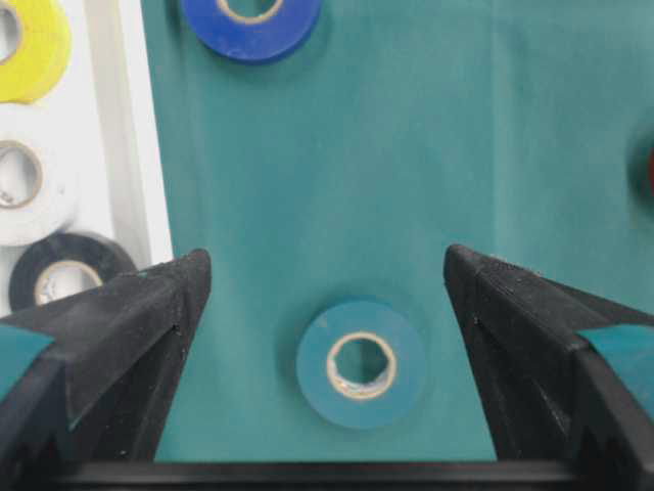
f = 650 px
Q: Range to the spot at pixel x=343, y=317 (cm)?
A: 35.6 cm
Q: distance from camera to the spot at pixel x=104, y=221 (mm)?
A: 372 mm
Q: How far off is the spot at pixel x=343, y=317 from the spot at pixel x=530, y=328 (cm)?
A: 25.1 cm
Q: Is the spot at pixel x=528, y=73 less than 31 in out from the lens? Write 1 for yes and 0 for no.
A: 1
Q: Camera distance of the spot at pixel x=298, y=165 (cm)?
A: 36.9 cm
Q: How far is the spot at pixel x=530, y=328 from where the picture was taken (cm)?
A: 10.8 cm
